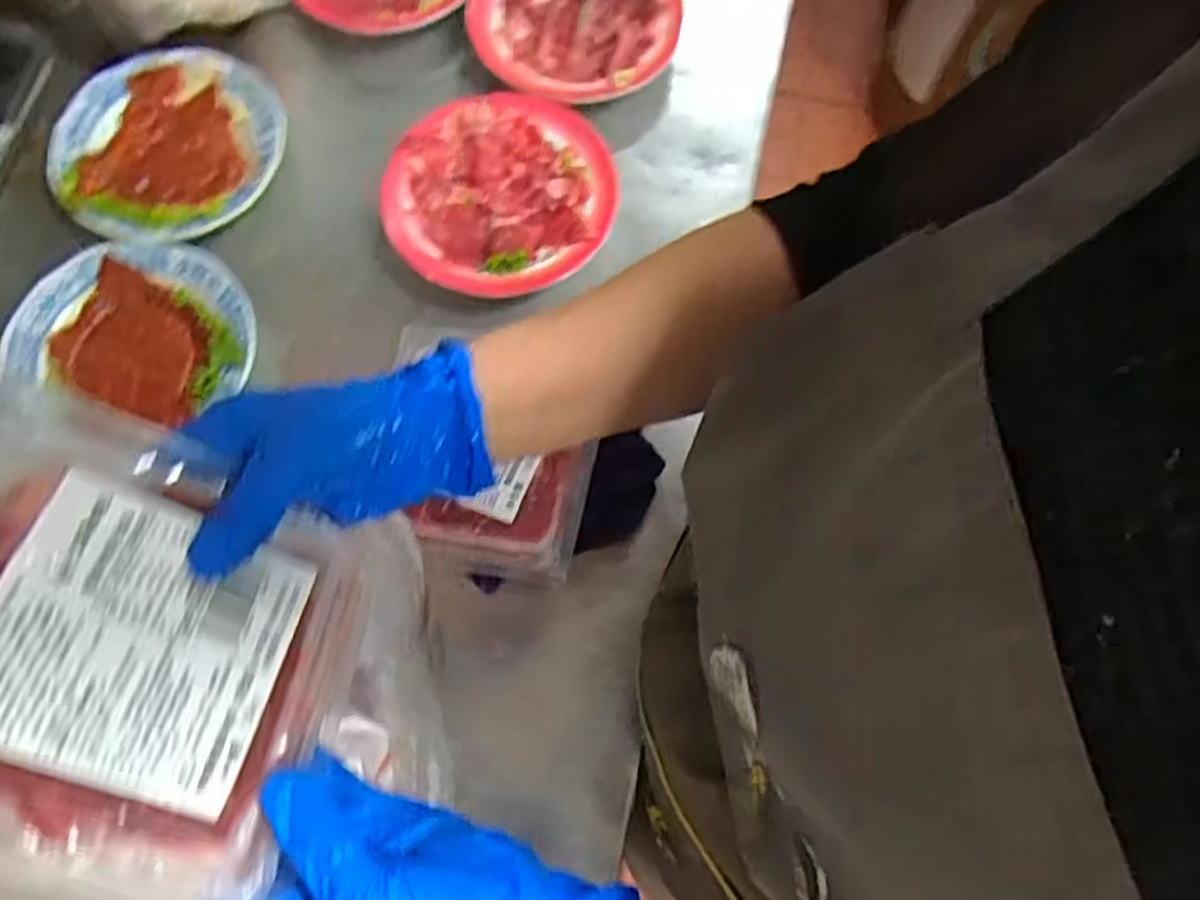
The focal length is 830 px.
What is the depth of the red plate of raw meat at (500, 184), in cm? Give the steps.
Edges: (379, 196), (620, 196)
Actual size ≈ 17.7 cm
Size in pixels = 620 - 379 = 241 px
Distance = focal length · actual size / size in pixels = 830 · 17.7 / 241 = 61.0 cm
